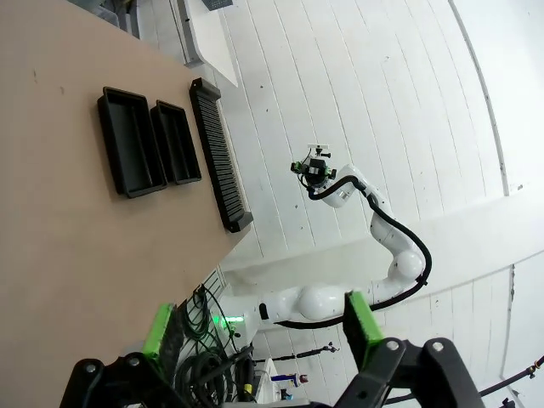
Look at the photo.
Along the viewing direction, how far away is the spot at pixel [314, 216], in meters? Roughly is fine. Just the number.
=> 2.1
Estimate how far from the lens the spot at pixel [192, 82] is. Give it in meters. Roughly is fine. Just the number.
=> 0.9
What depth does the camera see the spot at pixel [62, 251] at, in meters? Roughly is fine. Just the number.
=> 0.3
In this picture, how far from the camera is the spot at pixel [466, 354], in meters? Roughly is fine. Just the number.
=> 2.0
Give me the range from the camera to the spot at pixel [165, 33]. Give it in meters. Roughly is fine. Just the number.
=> 2.0
